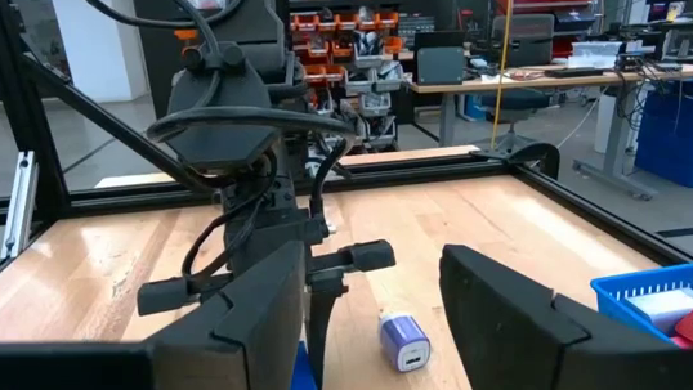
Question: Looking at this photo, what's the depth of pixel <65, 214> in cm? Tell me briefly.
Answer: Roughly 60.8 centimeters from the viewpoint.

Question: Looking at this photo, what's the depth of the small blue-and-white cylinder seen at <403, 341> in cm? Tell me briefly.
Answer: Roughly 31.4 centimeters from the viewpoint.

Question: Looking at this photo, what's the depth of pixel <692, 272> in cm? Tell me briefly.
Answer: Roughly 34.0 centimeters from the viewpoint.

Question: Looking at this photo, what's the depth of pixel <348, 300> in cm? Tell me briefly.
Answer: Roughly 40.9 centimeters from the viewpoint.

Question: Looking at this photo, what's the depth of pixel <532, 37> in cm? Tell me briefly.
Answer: Roughly 321.0 centimeters from the viewpoint.

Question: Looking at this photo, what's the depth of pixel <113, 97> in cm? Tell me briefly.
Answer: Roughly 472.7 centimeters from the viewpoint.

